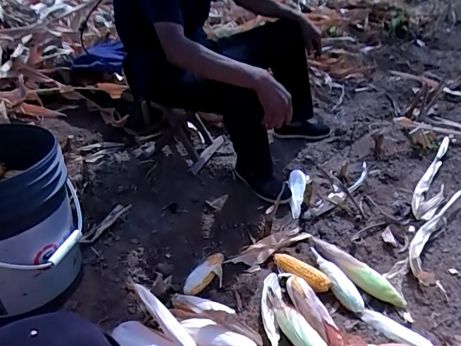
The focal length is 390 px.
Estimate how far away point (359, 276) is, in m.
1.004
